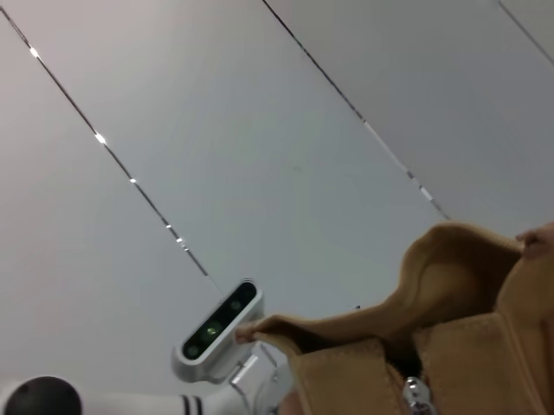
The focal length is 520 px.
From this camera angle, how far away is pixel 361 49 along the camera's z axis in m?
0.966

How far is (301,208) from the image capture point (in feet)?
3.121

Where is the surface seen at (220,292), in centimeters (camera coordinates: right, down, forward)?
(-10.5, 14.2, 88.1)

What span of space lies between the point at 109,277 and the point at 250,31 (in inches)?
21.05

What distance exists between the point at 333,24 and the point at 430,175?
332mm

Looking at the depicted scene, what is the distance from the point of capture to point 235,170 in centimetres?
94.6

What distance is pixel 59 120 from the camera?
2.978ft

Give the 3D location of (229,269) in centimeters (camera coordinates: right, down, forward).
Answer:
(-9.1, 10.4, 89.6)

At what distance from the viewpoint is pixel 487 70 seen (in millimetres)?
862

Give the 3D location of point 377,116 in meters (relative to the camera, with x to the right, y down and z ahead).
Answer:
(0.181, -0.177, 1.003)

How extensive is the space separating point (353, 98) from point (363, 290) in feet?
1.219

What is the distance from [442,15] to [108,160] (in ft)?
1.979

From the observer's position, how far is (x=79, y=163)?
0.893 metres

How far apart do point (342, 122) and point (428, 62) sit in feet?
0.624

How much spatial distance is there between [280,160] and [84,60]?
39.5 centimetres

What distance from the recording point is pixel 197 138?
948 millimetres

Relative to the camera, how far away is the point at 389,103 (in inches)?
38.72

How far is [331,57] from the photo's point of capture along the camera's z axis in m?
1.010
